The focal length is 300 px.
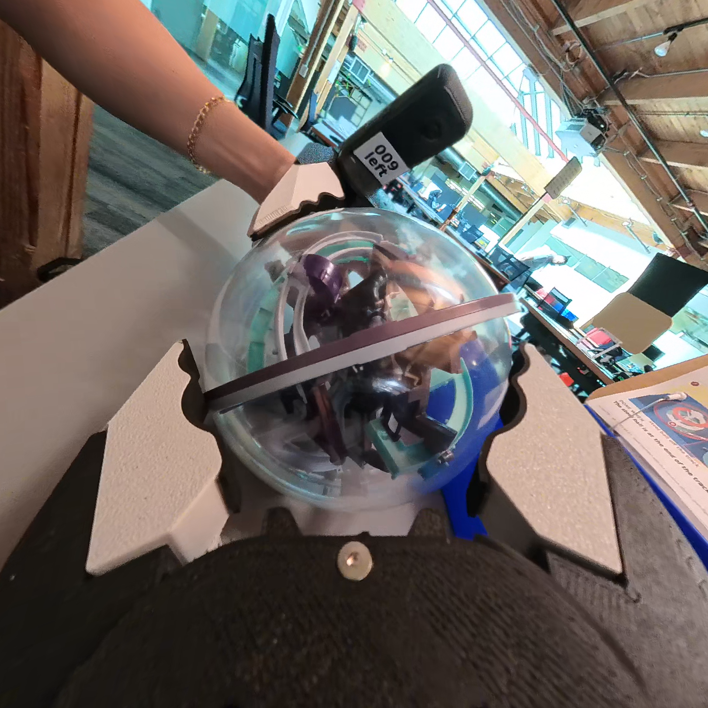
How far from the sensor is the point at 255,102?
8.351ft

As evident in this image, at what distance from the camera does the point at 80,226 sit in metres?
0.780

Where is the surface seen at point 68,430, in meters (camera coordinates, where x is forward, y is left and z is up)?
(0.138, 0.132, -0.035)

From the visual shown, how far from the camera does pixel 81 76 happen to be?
23.2 cm

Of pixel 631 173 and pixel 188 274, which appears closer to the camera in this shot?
pixel 188 274

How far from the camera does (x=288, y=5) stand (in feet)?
13.457

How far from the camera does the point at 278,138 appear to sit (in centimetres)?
307.0

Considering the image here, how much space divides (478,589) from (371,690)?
2.0 cm

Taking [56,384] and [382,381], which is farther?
[56,384]

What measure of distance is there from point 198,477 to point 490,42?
7349 millimetres

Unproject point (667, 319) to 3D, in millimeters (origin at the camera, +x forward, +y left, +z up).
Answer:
(1477, -1561, 170)

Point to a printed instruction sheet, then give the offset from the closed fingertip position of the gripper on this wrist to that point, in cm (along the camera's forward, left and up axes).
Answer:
[659,433], offset (17.5, -33.6, -10.2)

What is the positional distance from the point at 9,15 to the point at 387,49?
6656 millimetres

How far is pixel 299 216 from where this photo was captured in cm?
15.5

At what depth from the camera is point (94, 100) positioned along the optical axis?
0.246 m

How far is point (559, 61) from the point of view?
13.215 feet

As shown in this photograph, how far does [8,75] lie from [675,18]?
5.378 m

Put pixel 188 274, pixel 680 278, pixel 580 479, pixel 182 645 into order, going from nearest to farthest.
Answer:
pixel 182 645
pixel 580 479
pixel 188 274
pixel 680 278
